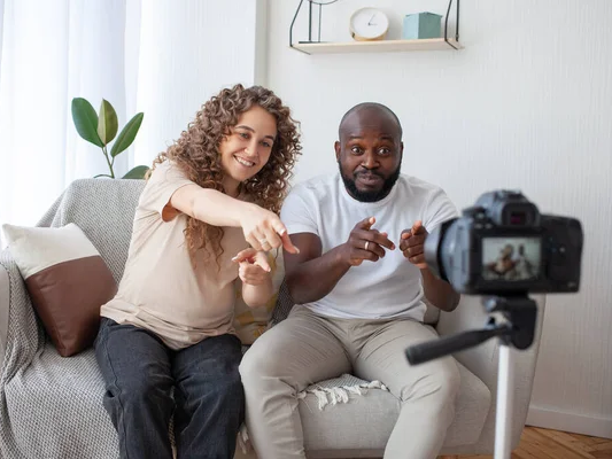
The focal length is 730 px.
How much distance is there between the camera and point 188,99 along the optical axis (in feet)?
9.54

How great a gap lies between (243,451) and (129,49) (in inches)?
72.2

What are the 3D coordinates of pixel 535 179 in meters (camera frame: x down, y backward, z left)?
(-0.17, -2.49, -0.78)

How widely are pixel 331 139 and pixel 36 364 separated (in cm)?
142

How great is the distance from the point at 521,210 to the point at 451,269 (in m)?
0.12

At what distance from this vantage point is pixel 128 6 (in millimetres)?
2928

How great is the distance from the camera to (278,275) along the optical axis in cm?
212

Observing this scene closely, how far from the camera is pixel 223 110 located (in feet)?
6.10

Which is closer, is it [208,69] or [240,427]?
[240,427]

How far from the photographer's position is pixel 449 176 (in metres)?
2.61

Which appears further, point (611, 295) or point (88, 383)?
point (611, 295)

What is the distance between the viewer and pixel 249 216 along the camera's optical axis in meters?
1.41

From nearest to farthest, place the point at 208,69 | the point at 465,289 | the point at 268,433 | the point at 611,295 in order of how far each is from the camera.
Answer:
the point at 465,289, the point at 268,433, the point at 611,295, the point at 208,69

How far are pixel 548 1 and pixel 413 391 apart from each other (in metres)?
1.48

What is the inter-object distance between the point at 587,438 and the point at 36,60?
2277mm

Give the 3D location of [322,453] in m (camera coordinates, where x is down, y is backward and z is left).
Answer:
(0.52, -1.70, -0.04)

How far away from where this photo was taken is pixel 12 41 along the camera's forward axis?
241cm

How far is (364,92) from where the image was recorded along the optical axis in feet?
8.89

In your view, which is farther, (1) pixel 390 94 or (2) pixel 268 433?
(1) pixel 390 94

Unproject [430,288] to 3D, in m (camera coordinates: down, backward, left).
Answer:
(0.15, -1.87, -0.32)

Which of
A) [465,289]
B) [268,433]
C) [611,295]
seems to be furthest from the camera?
[611,295]

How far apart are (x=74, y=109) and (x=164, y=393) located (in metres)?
1.30

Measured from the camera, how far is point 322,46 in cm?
264
